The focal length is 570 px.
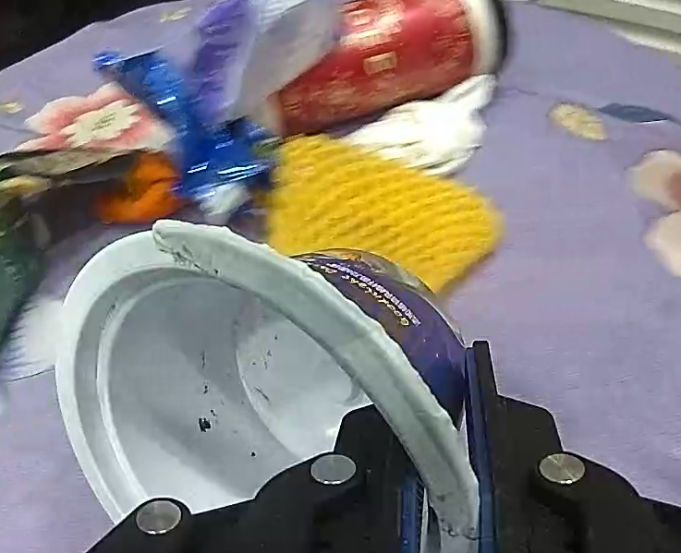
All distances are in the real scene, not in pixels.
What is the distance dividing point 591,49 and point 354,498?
0.45 meters

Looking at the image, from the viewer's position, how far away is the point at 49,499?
0.619 ft

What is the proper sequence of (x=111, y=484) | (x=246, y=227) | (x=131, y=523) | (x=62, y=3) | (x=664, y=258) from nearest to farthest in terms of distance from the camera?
(x=131, y=523) < (x=111, y=484) < (x=664, y=258) < (x=246, y=227) < (x=62, y=3)

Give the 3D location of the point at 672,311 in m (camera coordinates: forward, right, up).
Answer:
(0.219, 0.144, -0.019)

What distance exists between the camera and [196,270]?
0.09 meters

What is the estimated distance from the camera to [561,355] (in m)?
0.21

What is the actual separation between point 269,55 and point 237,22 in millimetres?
27

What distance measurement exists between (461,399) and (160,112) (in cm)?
21.8

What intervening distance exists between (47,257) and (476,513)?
11.05 inches

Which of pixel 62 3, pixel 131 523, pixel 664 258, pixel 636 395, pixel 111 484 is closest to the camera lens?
pixel 131 523

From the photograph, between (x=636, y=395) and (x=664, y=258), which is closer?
(x=636, y=395)

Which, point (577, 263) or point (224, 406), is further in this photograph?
point (577, 263)

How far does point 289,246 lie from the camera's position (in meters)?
0.23

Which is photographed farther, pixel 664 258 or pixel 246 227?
pixel 246 227

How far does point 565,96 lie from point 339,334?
347 millimetres

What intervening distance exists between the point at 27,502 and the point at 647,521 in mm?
215

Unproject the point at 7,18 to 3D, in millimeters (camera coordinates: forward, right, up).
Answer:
(1377, -1052, 724)

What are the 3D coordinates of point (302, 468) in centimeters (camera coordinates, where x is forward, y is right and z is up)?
(8.4, -0.7, -2.9)

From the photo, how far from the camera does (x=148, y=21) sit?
21.30 inches

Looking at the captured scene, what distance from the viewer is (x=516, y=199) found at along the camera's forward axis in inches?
11.17

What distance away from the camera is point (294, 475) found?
3.23 inches

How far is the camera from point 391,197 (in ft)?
0.81

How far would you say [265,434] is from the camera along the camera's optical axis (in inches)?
6.10
